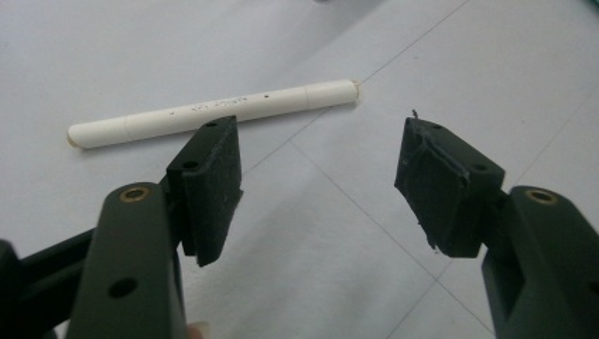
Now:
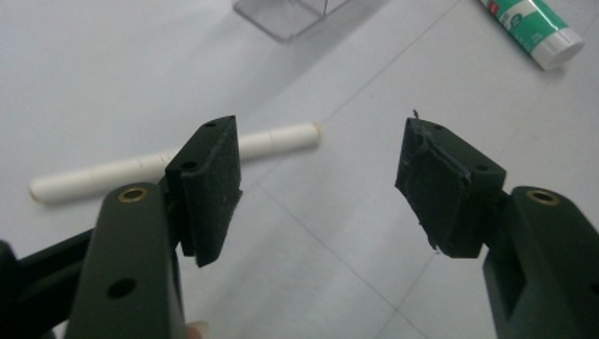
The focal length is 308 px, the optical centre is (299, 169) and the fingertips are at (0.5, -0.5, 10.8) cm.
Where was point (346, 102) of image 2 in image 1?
[389, 62]
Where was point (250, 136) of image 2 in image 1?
[285, 91]
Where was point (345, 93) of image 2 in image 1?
[387, 53]
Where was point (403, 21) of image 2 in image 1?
out of view
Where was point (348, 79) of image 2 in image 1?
[391, 39]
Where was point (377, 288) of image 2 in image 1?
[415, 255]
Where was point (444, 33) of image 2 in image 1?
out of view
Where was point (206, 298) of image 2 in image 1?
[231, 250]
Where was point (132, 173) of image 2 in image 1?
[164, 123]
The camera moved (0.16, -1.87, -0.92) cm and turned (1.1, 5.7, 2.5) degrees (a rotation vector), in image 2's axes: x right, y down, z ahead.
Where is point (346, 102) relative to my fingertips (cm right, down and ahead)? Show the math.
In image 1: (389, 62)
Lens distortion: small
Corrected for the turn = (389, 62) rotated by (-1.1, -5.7, -2.5) degrees = (352, 68)
Parallax in y = 68 − 102 = -34 px
Pixels from centre = 68 − 169 = -101 px
Depth = (focal length × move down − pixels from centre × move ahead) ÷ parallax = (308 × (-1.87) − (-101) × (-0.92)) ÷ (-34) = (-575.96 − 92.92) ÷ (-34) = -668.88 ÷ (-34) = 19.7 cm
Right of the camera = (x − centre x) × depth ÷ focal length = (346 − 299) × 19.7 ÷ 308 = 3.0 cm
Down from the camera = (y − centre y) × depth ÷ focal length = (102 − 169) × 19.7 ÷ 308 = -4.3 cm
From the fingertips = (right, down, depth) − fingertips = (3.0, -4.3, 19.7) − (0.5, -0.5, 10.8) = (2.5, -3.8, 8.9) cm
Between the fingers? no
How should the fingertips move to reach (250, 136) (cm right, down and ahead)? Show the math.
In image 1: (285, 91)
Lens distortion: small
Corrected for the turn = (285, 91) rotated by (-1.1, -5.7, -2.5) degrees = (251, 98)
Parallax in y = 98 − 136 = -38 px
Pixels from centre = 98 − 169 = -71 px
Depth = (focal length × move down − pixels from centre × move ahead) ÷ parallax = (308 × (-1.87) − (-71) × (-0.92)) ÷ (-38) = (-575.96 − 65.32) ÷ (-38) = -641.28 ÷ (-38) = 16.9 cm
Right of the camera = (x − centre x) × depth ÷ focal length = (250 − 299) × 16.9 ÷ 308 = -2.7 cm
Down from the camera = (y − centre y) × depth ÷ focal length = (136 − 169) × 16.9 ÷ 308 = -1.8 cm
From the fingertips = (right, down, depth) − fingertips = (-2.7, -1.8, 16.9) − (0.5, -0.5, 10.8) = (-3.2, -1.3, 6.1) cm
Between the fingers? no
